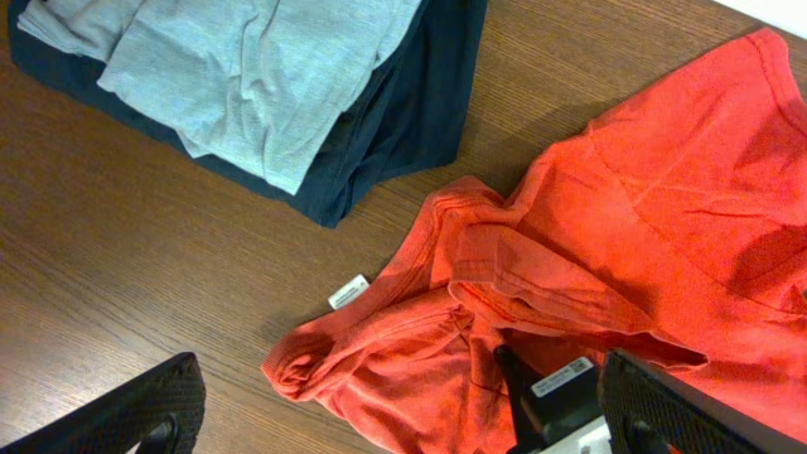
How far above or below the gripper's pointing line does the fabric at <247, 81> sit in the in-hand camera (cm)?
4.4 cm up
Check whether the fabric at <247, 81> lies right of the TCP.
No
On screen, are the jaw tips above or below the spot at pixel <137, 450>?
Above
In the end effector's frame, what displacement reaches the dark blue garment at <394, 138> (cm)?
0.8 cm left, 0.3 cm up, 21.2 cm forward
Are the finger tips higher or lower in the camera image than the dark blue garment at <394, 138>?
Lower
